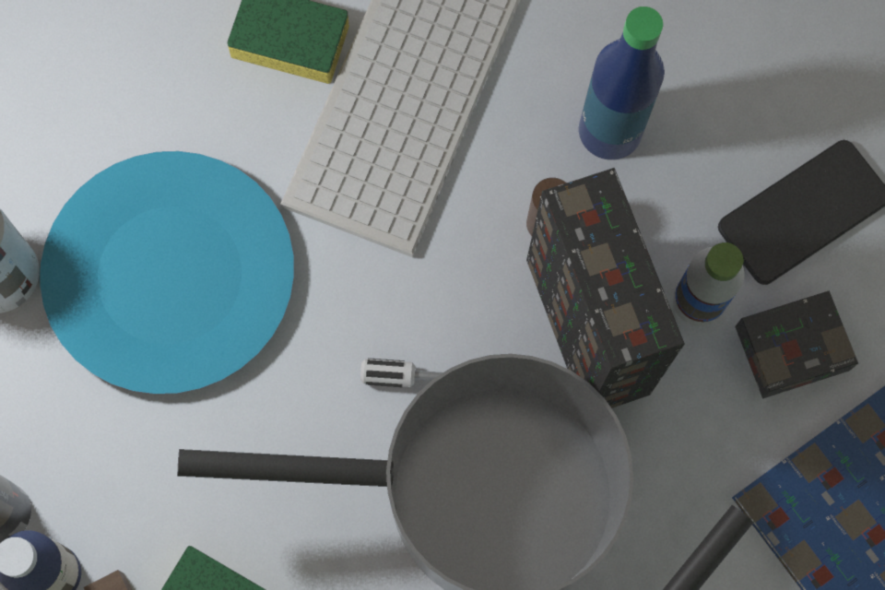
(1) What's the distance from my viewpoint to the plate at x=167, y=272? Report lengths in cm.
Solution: ~145 cm
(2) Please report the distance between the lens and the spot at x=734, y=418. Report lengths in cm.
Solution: ~143 cm
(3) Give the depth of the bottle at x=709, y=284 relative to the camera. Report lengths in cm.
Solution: ~135 cm
